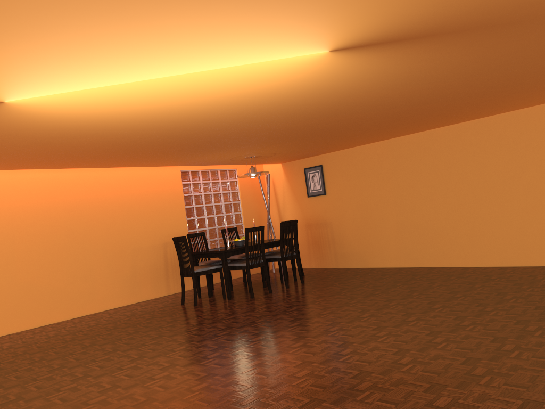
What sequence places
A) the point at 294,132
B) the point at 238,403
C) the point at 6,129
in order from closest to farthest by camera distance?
the point at 238,403 → the point at 6,129 → the point at 294,132

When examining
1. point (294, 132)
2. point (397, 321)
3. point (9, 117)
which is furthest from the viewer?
point (294, 132)

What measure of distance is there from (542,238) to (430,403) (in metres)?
3.72

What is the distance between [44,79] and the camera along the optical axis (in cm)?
228

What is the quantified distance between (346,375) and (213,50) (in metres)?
1.83

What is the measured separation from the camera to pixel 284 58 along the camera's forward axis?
2433 mm

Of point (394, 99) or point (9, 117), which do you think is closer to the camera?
point (9, 117)

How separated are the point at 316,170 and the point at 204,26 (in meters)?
5.35

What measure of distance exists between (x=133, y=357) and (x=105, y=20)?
8.45ft

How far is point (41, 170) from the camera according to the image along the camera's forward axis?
5473mm

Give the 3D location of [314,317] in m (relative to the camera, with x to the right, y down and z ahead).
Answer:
(0.36, 0.97, 4.05)

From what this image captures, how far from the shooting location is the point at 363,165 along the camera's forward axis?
6595 mm

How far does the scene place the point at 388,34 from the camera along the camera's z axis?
227cm

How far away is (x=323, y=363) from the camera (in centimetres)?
282

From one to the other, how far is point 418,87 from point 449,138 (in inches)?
98.2

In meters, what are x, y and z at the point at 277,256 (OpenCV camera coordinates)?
(0.06, 0.64, 5.86)

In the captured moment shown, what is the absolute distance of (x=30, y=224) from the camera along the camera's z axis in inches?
210

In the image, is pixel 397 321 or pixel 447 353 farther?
pixel 397 321

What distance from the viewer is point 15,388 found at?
3.11m

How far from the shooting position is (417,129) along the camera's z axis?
223 inches

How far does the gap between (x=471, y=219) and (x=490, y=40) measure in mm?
3411

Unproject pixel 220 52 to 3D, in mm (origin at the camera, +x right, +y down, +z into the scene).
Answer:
(-247, -716, 2223)
